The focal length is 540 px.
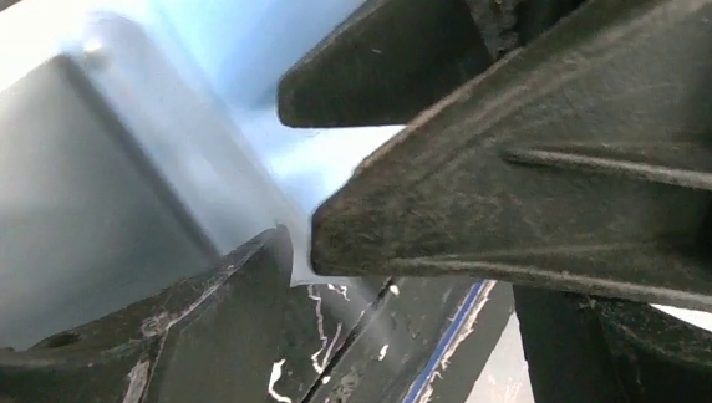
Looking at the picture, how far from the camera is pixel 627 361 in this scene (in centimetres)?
7.1

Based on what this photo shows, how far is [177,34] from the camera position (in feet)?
0.447

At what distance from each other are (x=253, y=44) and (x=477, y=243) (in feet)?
0.295

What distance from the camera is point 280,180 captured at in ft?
0.548

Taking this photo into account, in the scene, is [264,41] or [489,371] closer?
[264,41]

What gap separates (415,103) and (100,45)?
0.076 metres

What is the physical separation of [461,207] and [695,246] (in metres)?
0.049

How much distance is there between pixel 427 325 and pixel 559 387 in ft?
0.560

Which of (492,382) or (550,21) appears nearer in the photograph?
(550,21)

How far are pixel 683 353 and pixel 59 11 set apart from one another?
133mm

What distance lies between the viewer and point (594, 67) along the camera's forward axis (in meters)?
0.074

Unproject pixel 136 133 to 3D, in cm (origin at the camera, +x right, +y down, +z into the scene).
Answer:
(-5.3, -1.7, 13.5)

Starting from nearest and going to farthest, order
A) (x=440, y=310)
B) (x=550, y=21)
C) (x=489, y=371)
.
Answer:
1. (x=550, y=21)
2. (x=440, y=310)
3. (x=489, y=371)

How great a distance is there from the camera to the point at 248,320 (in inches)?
4.53

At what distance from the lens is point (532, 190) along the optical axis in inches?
3.36

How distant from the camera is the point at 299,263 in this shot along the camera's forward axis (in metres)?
0.190

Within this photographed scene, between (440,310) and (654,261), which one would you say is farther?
(440,310)

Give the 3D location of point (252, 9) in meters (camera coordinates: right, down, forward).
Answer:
(-0.027, -0.051, 0.144)

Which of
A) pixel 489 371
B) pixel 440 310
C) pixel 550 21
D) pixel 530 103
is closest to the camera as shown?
pixel 530 103

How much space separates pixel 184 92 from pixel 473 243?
89 mm

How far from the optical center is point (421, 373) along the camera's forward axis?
273mm

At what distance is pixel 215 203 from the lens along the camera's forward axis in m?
0.155

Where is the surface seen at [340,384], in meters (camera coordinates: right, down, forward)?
(-0.006, 0.075, 0.226)
